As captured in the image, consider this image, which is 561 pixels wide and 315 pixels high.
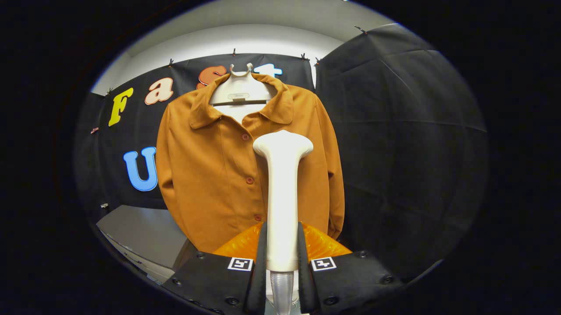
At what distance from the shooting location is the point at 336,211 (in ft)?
1.16

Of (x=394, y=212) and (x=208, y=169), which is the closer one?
(x=208, y=169)

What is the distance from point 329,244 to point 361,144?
674mm

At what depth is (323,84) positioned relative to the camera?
0.89 metres

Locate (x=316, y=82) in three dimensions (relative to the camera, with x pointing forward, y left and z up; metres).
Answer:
(0.976, -0.266, 0.764)

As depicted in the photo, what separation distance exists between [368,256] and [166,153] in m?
0.37

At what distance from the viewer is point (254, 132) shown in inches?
10.59

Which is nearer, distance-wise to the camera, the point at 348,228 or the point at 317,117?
the point at 317,117

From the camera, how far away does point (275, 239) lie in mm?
107

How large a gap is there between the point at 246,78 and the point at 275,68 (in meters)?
0.80

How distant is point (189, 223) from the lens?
236 millimetres

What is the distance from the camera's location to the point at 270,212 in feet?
0.42

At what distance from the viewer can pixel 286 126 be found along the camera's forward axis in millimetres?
284

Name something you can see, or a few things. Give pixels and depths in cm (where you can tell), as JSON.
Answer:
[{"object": "pale hanger", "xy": [240, 89]}, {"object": "grey desk", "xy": [140, 232]}, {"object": "garment steamer", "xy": [282, 192], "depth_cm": 13.6}, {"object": "rust-brown buttoned shirt", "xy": [210, 175], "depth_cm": 25.2}]

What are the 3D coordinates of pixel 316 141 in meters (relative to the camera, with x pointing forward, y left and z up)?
(0.305, -0.072, 0.055)

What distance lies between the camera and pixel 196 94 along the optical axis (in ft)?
0.83

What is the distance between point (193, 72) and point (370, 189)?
1.31 meters

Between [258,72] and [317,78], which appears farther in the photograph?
[317,78]
